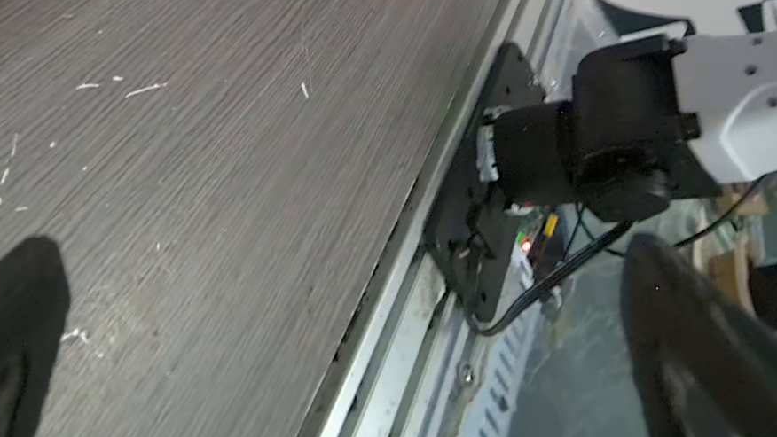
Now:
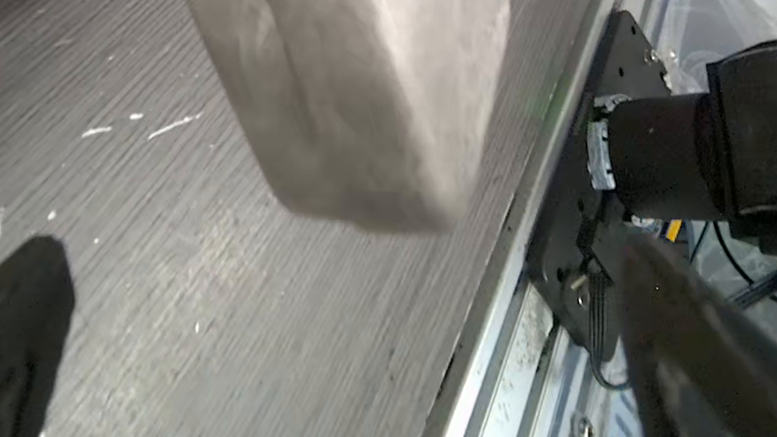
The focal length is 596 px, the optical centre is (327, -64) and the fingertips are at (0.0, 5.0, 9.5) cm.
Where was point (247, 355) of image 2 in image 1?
[196, 274]
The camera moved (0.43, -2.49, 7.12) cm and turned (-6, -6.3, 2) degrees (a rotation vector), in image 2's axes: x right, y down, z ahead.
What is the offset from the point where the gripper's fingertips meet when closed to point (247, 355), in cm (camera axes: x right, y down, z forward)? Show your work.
Match in image 1: (196, 274)
Lens distortion: small
With the camera's turn undone = (196, 274) rotated by (6, 6.3, -2) degrees = (278, 194)
Disparity in y = 194 - 355 = -161 px
Pixels from centre = 194 - (-64) = 258 px
Depth = (focal length · move down - pixels from centre · move ahead) / disparity = (596 · (-2.49) - 258 · 7.12) / (-161) = (-1484.04 - 1836.96) / (-161) = -3321 / (-161) = 20.6 cm
Right of the camera ≈ -2.8 cm
Down from the camera ≈ 13.6 cm
Offset = (right, down, depth) - fingertips = (-2.8, 13.6, 20.6) - (0.0, 5.0, 9.5) = (-2.8, 8.6, 11.1) cm
Would the fingertips close on that exact spot? no
